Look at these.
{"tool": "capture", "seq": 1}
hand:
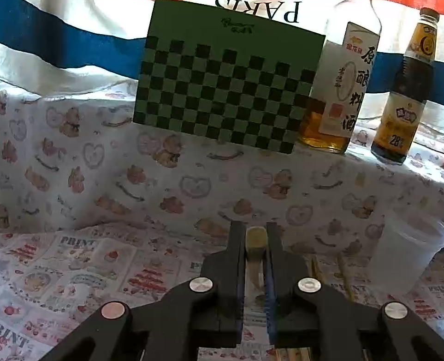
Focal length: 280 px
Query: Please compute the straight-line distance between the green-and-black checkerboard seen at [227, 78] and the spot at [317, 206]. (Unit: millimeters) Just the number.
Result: 195
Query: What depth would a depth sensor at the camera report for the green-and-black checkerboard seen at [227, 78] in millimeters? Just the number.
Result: 264
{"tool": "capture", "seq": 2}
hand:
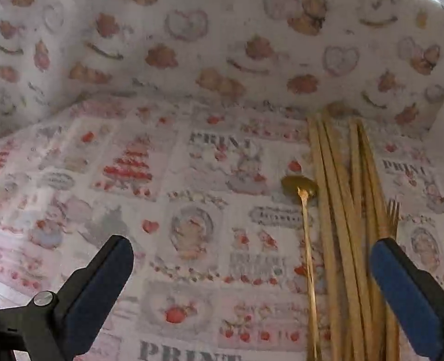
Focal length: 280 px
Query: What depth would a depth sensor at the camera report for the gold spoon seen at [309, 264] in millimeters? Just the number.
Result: 166
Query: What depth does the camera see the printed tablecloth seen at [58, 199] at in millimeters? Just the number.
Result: 185
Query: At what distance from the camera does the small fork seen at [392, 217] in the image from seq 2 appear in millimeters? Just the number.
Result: 192
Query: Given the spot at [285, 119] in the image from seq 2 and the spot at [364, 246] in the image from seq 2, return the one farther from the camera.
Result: spot at [285, 119] in the image from seq 2
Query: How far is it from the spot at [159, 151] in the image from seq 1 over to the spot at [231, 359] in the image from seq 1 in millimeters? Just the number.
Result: 227
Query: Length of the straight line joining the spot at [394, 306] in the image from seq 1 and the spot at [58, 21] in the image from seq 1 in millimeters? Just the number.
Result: 397
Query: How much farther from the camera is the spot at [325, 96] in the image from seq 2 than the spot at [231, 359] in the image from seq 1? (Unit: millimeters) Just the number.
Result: 38
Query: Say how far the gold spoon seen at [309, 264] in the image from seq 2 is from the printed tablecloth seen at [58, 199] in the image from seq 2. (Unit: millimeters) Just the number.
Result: 180
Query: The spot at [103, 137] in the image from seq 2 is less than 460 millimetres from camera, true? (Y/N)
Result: Y.
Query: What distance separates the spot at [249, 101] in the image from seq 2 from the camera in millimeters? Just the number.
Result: 268
